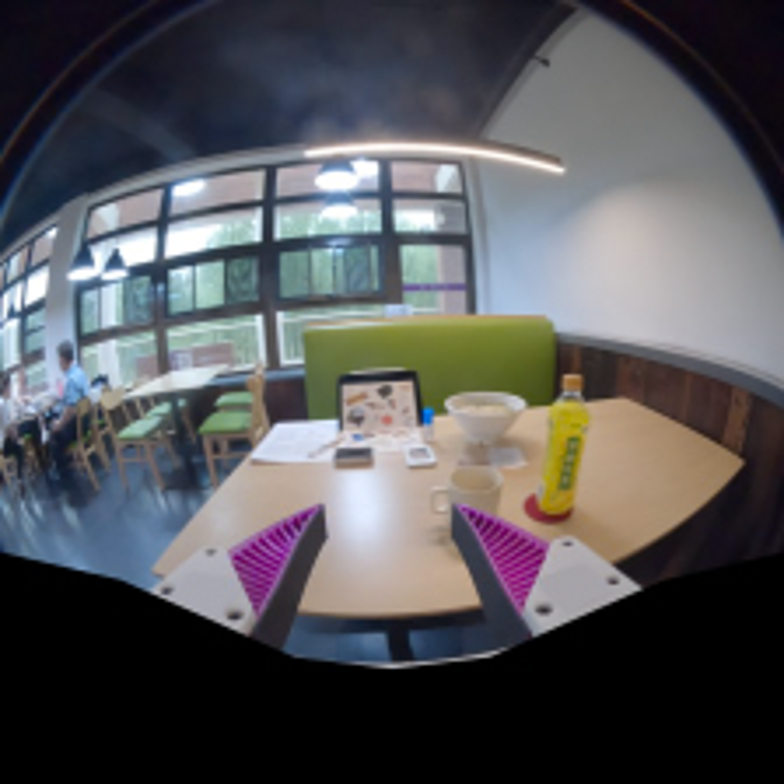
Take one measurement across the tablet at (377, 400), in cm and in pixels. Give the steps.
Physical size ≈ 22.6 cm
Edge pixels: (341, 400), (418, 400)
Size in pixels = 418 - 341 = 77 px
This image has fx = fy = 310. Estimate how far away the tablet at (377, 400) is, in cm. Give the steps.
Distance from the camera = focal length * physical size / size in pixels = 310 * 22.6 / 77 = 91.0 cm
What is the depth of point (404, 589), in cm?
30.9
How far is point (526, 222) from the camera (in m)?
2.027
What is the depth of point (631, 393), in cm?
96.0
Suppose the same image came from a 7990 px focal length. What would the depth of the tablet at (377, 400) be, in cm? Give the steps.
Distance from the camera = focal length * physical size / size in pixels = 7990 * 22.6 / 77 = 2345.1 cm
